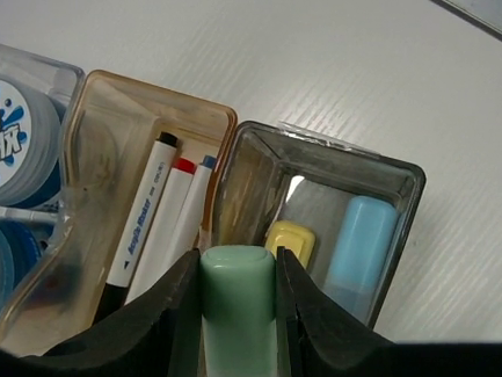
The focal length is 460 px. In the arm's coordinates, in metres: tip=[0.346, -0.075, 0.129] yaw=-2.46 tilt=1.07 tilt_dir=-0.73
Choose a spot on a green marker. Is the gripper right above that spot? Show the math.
Green marker: at (237, 272)
Spot straight below the gripper: (240, 262)
Offset right in the picture ≈ 0.005 m
Offset up in the picture ≈ -0.004 m
Picture right, in the arm's axes = (cos(yaw), sin(yaw)) = (cos(-2.46), sin(-2.46)) = (-0.777, -0.630)
Picture up, in the arm's axes = (-sin(yaw), cos(yaw)) = (0.630, -0.777)
Move = offset right · picture right + offset up · picture up = 0.005 · (-0.777, -0.630) + (-0.004) · (0.630, -0.777) = (-0.006, 0.000) m
Target = tip + move = (0.346, -0.075) + (-0.006, 0.000) = (0.340, -0.075) m
Distance to move = √((-0.006)² + 0.000²) = 0.006 m
Lined up (within 0.02 m)? 0.006 < 0.02, so yes
